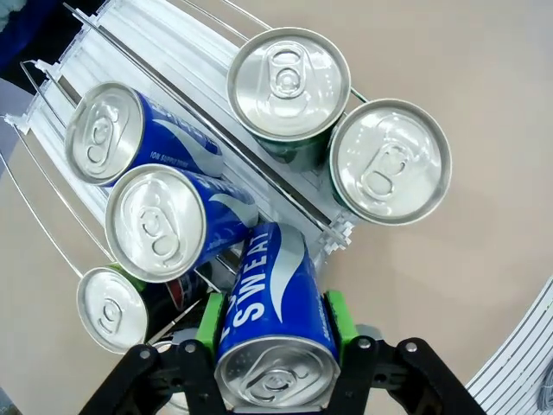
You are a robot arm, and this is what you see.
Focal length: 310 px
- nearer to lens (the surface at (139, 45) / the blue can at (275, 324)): The blue can at (275, 324).
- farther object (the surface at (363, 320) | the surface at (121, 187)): The surface at (363, 320).
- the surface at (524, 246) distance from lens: 24.5 cm.
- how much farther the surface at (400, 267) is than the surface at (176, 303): 8.2 cm.
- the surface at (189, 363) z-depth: 9.1 cm.
